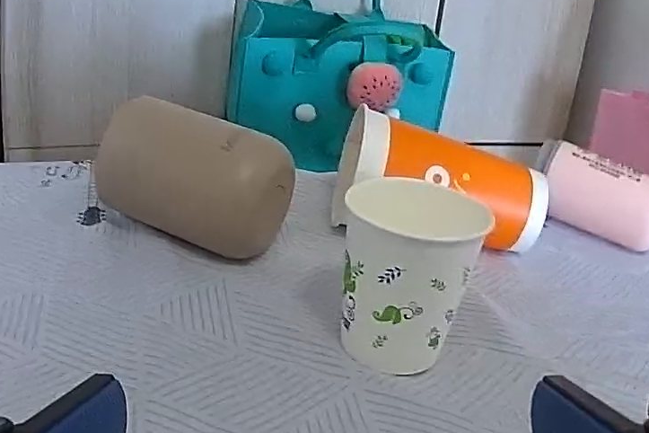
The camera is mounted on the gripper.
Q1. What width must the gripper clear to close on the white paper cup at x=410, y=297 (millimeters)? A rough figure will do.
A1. 57 millimeters

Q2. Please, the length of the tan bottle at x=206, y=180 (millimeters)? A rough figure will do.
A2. 117 millimeters

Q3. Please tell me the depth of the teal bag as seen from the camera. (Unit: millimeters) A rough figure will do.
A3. 823 millimeters

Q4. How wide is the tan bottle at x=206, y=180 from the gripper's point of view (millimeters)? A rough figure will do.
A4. 71 millimeters

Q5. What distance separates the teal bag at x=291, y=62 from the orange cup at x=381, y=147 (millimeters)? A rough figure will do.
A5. 454 millimeters

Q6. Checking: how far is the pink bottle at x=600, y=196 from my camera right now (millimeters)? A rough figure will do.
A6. 482 millimeters

